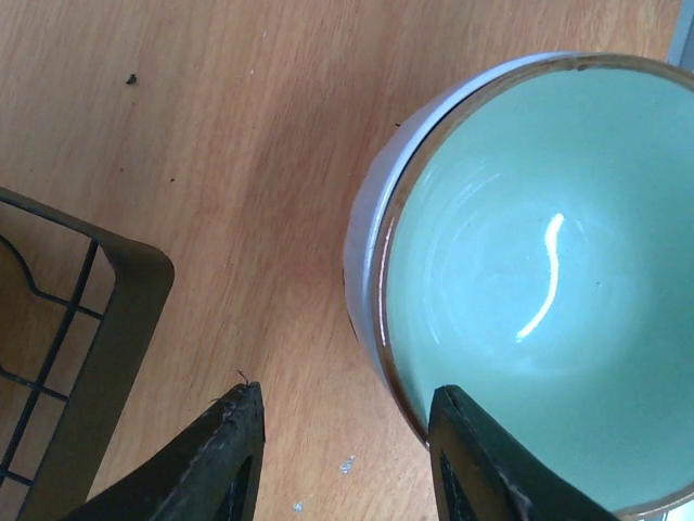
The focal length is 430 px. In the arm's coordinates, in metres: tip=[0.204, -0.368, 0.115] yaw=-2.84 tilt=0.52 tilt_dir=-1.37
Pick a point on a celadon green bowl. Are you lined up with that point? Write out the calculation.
Celadon green bowl: pixel (528, 284)
Spot straight below the gripper: (334, 343)
Error right in the picture ≈ 0.062 m
Error up in the picture ≈ 0.029 m
Picture right, in the arm's axes = (cos(yaw), sin(yaw)) = (cos(-2.84), sin(-2.84)) = (-0.955, -0.297)
Picture up, in the arm's axes = (-sin(yaw), cos(yaw)) = (0.297, -0.955)
Move = error right · picture right + error up · picture up = 0.062 · (-0.955, -0.297) + 0.029 · (0.297, -0.955) = (-0.051, -0.046) m
Goal = tip + move = (0.204, -0.368) + (-0.051, -0.046) = (0.153, -0.414) m
Length of the move = √((-0.051)² + (-0.046)²) = 0.069 m
Lined up (within 0.02 m)? 0.069 ≥ 0.02, so no
